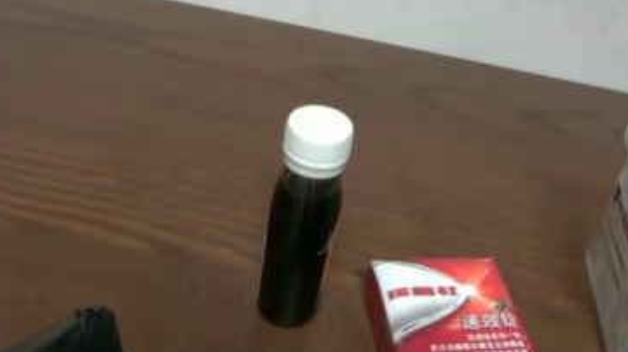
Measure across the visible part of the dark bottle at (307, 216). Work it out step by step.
Actual size ~ 2.9 cm
Edge pixels: (271, 210), (335, 222)
Apparent size = sqrt((335 - 271)**2 + (222 - 210)**2) = 65 px
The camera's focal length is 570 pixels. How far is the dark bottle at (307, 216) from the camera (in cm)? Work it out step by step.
Depth = focal length * actual size / apparent size = 570 * 2.9 / 65 = 25.4 cm
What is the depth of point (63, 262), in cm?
29.5
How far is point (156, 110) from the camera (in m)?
0.430
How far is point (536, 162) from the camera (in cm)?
47.3
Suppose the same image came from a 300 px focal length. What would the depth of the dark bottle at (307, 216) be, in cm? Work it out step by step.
Depth = focal length * actual size / apparent size = 300 * 2.9 / 65 = 13.4 cm
